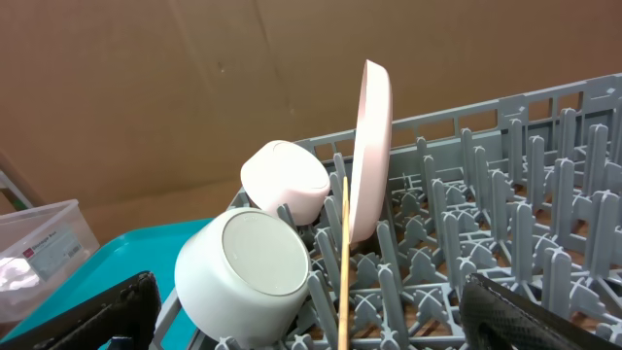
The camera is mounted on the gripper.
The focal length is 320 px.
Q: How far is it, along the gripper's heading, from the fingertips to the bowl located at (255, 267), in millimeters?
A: Approximately 118 millimeters
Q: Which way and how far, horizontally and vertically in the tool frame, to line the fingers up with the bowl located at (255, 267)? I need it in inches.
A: 1.6 inches left, 3.7 inches down
